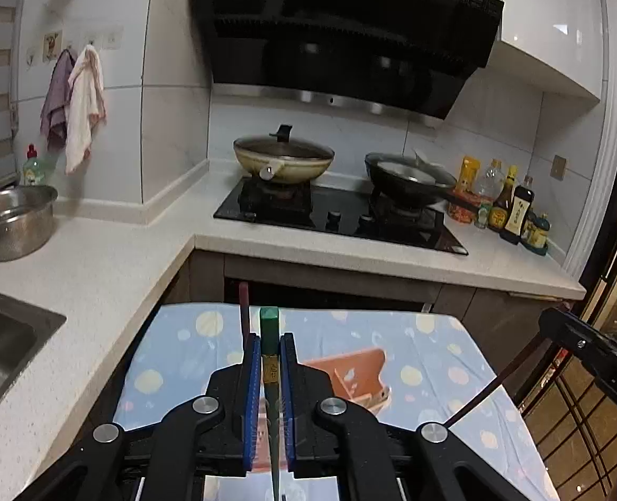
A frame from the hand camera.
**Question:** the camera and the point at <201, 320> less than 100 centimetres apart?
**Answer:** yes

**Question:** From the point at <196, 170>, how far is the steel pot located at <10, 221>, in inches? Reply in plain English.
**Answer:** The steel pot located at <10, 221> lies at a distance from the point at <196, 170> of about 28 inches.

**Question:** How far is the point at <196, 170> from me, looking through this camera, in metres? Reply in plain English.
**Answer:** The estimated depth of the point at <196, 170> from the camera is 1.10 metres.

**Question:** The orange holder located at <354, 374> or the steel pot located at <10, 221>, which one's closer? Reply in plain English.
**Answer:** Between the steel pot located at <10, 221> and the orange holder located at <354, 374>, the one closer to the camera is the orange holder.

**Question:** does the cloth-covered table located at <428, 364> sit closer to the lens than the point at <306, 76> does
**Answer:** yes

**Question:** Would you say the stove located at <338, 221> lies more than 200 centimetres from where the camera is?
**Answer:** no

